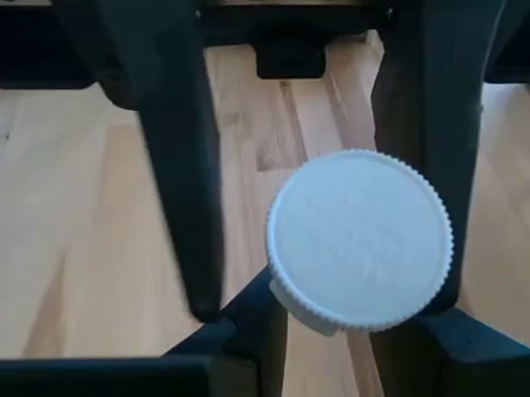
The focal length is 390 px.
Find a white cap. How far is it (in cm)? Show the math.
Location: (359, 241)
Edges: (266, 248), (452, 233)
Span in the image = sqrt((452 - 266)^2 + (248 - 233)^2) = 187 px
Real span: about 2.9 cm
Distance from the camera = focal length * real span / span in the image = 390 * 2.9 / 187 = 6.0 cm
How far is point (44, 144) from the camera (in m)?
0.342
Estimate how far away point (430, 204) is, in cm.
6.0
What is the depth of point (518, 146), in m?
0.339
